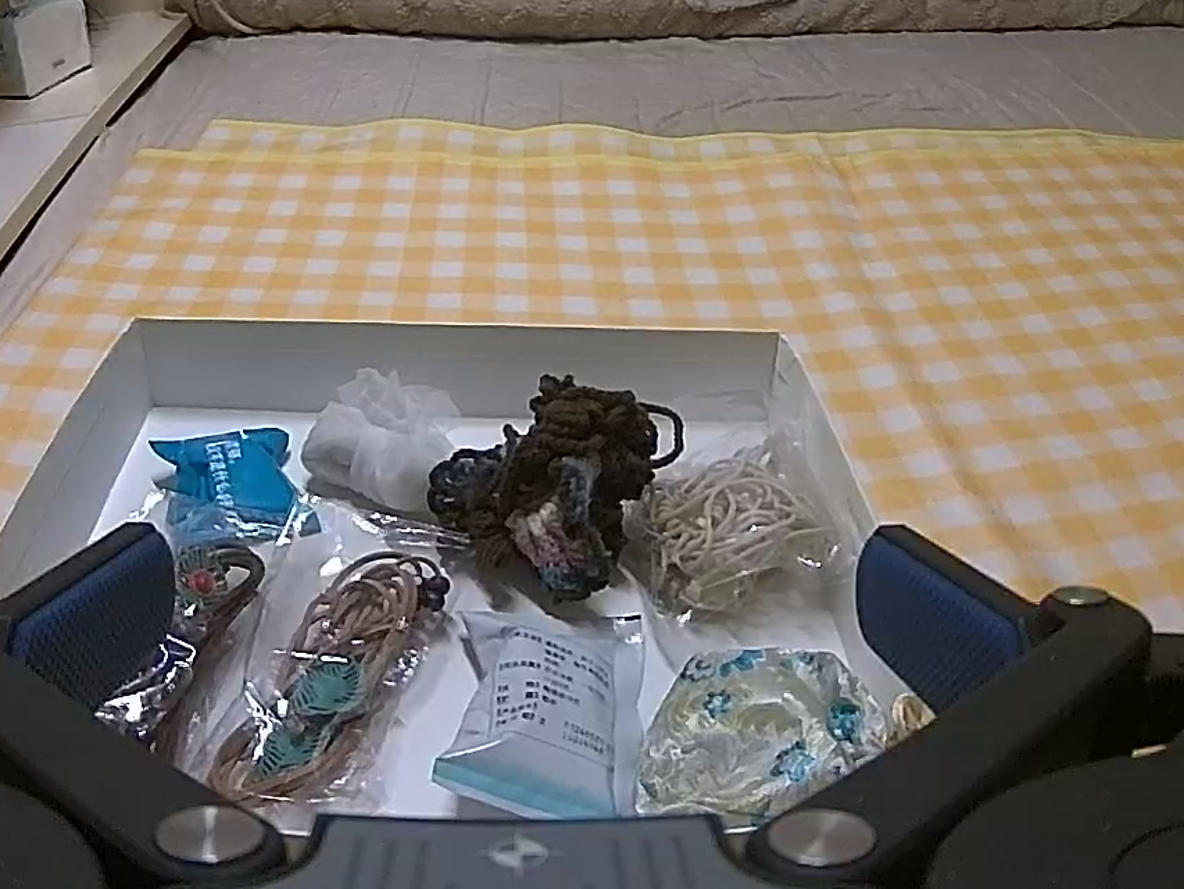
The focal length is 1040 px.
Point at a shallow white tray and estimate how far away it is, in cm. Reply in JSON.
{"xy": [451, 349], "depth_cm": 46.2}
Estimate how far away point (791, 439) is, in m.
0.422
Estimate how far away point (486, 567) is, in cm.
38.0
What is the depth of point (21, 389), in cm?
47.8
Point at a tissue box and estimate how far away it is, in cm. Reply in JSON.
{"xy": [2, 45], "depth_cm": 78.6}
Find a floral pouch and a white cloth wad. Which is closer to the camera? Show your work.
Floral pouch: pixel (761, 714), depth ≈ 27.6 cm
White cloth wad: pixel (374, 432), depth ≈ 41.0 cm
Compare the depths: 27.6 < 41.0
Closer to the camera: floral pouch
